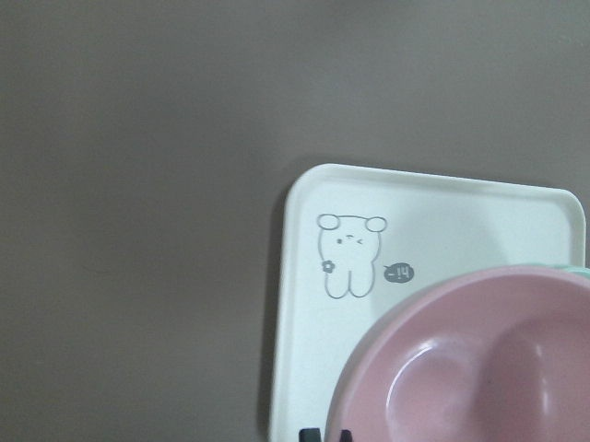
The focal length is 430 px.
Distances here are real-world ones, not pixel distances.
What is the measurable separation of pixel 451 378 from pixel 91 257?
21.1cm

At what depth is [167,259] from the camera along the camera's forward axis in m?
0.27

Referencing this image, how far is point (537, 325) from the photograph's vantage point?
0.642 ft

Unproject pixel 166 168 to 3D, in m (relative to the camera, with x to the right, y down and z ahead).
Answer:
(-0.083, -0.035, 0.275)

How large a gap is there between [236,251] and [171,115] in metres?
0.10

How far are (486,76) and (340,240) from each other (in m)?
0.21

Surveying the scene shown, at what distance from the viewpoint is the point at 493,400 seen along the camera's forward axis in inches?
8.21

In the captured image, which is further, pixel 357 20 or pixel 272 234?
pixel 357 20

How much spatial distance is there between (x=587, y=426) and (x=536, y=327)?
0.05 m

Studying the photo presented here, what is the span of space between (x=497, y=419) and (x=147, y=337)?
201mm

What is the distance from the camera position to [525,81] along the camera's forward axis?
399mm

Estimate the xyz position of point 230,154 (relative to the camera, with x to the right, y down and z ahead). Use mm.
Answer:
(-44, -47, 291)

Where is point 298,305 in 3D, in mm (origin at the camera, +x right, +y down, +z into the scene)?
(2, 58, 305)

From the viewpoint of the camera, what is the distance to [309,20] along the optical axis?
316 mm

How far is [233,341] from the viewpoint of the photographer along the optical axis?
28.9 centimetres

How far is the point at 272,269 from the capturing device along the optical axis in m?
0.30

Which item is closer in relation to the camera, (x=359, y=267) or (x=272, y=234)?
(x=272, y=234)

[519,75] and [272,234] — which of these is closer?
[272,234]

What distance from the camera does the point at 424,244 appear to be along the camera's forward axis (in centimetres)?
34.8

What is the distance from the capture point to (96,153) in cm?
26.0

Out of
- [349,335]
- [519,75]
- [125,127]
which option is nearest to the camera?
[125,127]

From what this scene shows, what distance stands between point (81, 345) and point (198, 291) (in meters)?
0.07

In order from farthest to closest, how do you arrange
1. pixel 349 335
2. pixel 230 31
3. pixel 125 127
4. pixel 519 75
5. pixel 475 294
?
1. pixel 519 75
2. pixel 349 335
3. pixel 230 31
4. pixel 125 127
5. pixel 475 294
